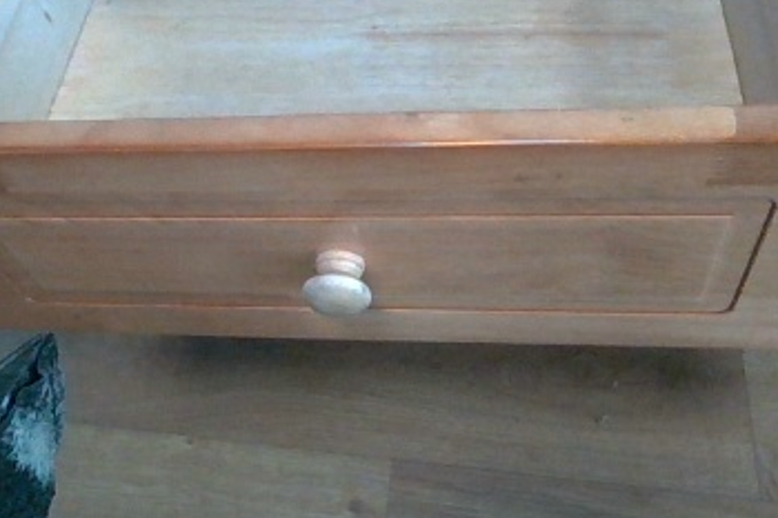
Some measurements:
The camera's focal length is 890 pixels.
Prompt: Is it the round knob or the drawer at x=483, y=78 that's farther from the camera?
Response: drawer

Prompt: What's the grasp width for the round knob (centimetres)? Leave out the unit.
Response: 2.1

